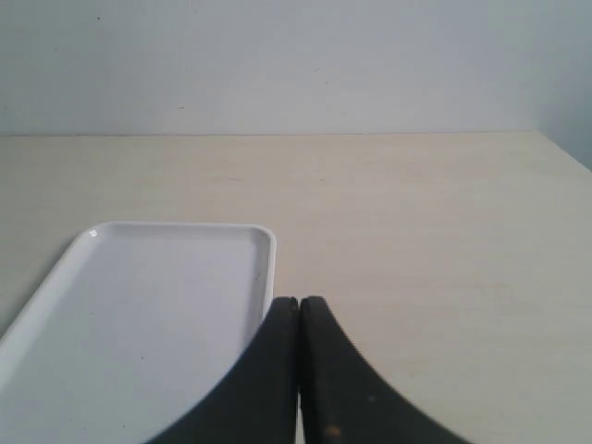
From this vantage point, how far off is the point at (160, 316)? about 0.373 m
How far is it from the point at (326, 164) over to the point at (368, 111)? about 0.125 m
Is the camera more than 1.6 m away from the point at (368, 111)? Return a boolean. false
